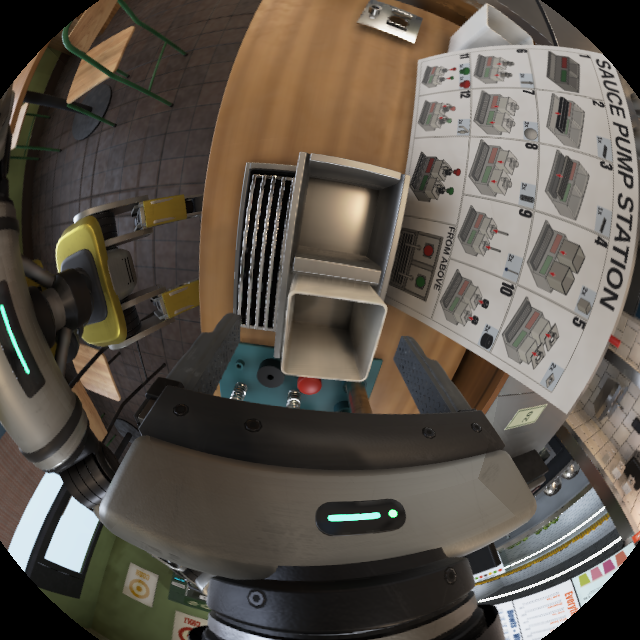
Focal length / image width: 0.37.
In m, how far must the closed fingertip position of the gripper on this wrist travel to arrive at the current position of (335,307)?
0.199

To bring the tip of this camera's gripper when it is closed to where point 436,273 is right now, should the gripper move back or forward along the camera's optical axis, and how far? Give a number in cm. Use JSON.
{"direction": "forward", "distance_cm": 10.7}

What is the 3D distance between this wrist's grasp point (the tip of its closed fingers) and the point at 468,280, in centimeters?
19.0

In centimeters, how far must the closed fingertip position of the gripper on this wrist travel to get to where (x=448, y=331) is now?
18.5

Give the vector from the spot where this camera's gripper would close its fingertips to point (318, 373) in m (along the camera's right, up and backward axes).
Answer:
(-0.003, -0.046, -0.097)

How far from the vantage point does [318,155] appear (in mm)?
196

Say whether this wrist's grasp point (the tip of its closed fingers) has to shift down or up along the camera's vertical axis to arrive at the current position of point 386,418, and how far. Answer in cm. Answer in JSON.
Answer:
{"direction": "down", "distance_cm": 1.7}

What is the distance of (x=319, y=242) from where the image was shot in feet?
1.021

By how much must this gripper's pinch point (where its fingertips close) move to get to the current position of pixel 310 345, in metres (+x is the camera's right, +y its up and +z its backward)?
(-0.013, -0.021, -0.149)

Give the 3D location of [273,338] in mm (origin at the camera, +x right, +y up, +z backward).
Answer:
(-76, -30, -375)

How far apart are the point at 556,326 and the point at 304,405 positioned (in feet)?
1.364

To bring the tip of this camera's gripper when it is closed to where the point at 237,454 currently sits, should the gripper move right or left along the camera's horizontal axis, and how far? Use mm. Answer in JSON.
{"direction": "left", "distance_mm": 20}

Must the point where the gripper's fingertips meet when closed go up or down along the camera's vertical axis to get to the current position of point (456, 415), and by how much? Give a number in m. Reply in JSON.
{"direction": "down", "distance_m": 0.021}

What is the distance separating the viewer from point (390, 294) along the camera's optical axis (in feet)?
1.074

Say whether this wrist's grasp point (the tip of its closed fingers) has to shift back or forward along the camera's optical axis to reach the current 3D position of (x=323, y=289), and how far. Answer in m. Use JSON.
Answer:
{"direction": "forward", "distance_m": 0.067}

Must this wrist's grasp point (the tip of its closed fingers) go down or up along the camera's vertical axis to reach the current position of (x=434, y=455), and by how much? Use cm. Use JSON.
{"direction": "down", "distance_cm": 2.5}

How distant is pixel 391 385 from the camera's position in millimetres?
428

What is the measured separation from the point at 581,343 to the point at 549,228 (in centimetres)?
11.3

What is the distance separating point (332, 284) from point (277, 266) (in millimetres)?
113

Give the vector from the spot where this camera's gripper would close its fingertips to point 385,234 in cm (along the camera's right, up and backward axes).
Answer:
(7.4, 10.9, -9.5)
